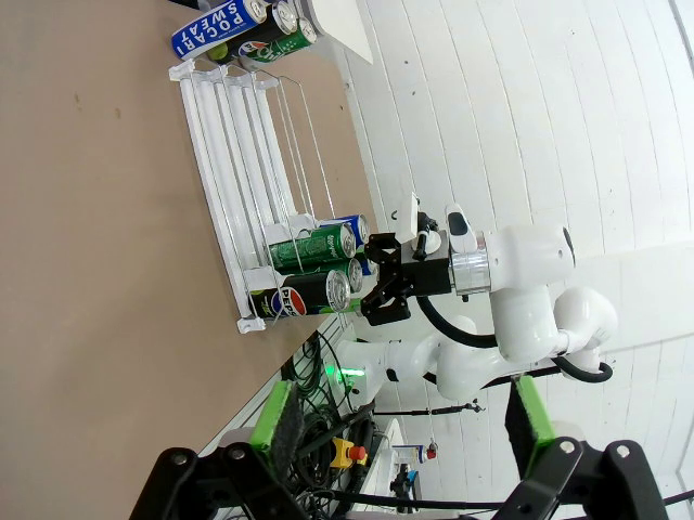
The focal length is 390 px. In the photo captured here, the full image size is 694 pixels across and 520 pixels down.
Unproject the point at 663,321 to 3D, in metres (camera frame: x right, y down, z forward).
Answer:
(1.788, 0.321, 1.673)

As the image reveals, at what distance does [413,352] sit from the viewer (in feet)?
3.321

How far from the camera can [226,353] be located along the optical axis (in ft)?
1.624

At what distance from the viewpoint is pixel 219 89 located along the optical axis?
1.741ft

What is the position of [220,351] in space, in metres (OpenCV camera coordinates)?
(-0.161, 0.114, 0.485)

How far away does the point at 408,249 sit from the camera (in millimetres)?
520

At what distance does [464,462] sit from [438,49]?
2467 millimetres

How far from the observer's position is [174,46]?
444 mm

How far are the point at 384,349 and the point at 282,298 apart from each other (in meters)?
0.604

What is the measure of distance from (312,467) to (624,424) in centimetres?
220.0

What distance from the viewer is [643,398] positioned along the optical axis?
71.43 inches

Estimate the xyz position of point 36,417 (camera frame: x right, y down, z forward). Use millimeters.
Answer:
(-266, 133, 244)

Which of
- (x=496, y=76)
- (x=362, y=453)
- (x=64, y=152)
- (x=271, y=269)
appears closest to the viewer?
(x=64, y=152)

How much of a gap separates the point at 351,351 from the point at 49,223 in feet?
2.863

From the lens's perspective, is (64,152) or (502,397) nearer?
(64,152)

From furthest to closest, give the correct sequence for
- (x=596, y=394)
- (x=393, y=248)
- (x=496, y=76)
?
(x=596, y=394), (x=496, y=76), (x=393, y=248)

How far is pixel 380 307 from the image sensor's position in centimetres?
54.6

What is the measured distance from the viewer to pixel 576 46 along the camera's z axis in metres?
1.507

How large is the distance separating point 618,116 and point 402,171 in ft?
3.919

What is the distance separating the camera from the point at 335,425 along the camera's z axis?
995mm

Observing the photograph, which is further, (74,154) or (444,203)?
(444,203)

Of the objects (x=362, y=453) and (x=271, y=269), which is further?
(x=362, y=453)

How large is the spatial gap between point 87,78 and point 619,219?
214.2 cm
